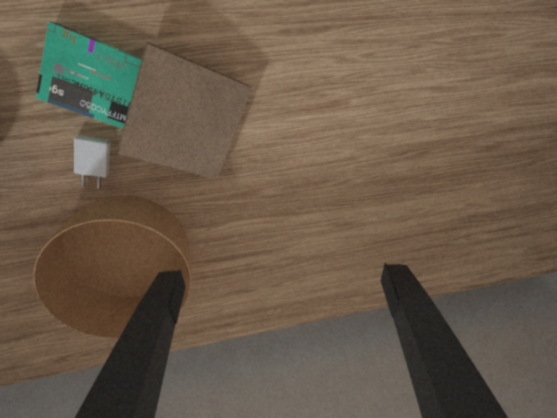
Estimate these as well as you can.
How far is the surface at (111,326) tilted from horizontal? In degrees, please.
89 deg

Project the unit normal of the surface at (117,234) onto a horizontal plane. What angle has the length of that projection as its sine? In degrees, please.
0 deg

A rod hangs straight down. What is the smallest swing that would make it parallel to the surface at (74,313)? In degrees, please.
1 deg

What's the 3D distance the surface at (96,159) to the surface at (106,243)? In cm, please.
13 cm

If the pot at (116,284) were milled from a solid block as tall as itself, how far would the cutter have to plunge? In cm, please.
8 cm

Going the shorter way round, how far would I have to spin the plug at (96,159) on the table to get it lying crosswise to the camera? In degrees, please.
76 deg

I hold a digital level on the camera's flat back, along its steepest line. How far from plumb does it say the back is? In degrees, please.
62 deg

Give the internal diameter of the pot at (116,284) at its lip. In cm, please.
18 cm

